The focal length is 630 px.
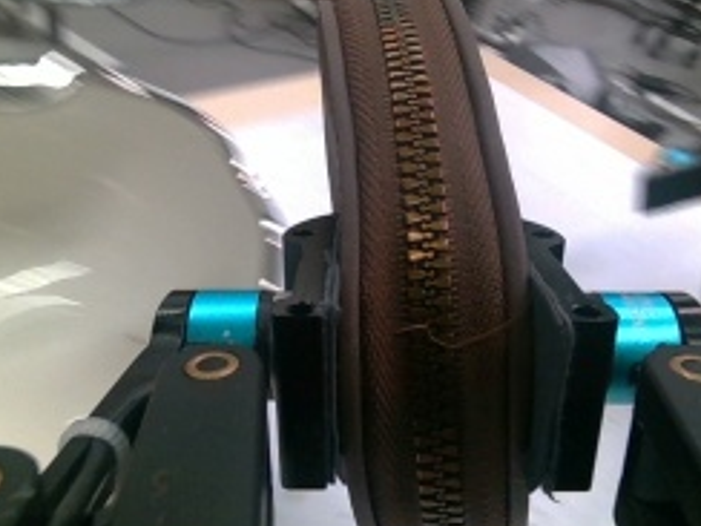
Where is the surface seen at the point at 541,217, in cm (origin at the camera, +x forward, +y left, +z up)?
(41.2, -12.7, 3.1)

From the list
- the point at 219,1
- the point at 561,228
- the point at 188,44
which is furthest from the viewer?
the point at 219,1

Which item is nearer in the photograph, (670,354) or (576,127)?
(670,354)

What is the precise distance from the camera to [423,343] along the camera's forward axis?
0.282 feet

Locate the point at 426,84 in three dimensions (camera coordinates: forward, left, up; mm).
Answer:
(95, -12, 27)

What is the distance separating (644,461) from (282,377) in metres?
0.047

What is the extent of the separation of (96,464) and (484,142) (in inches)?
2.59

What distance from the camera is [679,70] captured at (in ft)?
10.134

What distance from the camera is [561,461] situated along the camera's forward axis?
8.4cm

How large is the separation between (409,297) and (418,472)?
0.083ft

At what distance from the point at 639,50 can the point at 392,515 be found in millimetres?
3625

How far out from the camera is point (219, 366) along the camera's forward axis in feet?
0.247

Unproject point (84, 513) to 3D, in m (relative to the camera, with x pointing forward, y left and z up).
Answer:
(0.061, 0.026, -0.025)

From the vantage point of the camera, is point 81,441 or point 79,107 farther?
point 79,107

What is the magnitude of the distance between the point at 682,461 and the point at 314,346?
4.5cm

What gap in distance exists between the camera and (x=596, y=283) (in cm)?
36.9

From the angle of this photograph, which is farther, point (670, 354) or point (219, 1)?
point (219, 1)

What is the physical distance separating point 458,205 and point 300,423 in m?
0.038

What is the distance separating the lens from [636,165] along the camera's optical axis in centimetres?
51.8

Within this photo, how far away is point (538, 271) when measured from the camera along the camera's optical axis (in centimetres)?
9.2

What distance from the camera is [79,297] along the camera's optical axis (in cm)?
21.7

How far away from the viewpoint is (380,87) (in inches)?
3.76

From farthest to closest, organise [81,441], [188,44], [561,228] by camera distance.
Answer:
[188,44]
[561,228]
[81,441]
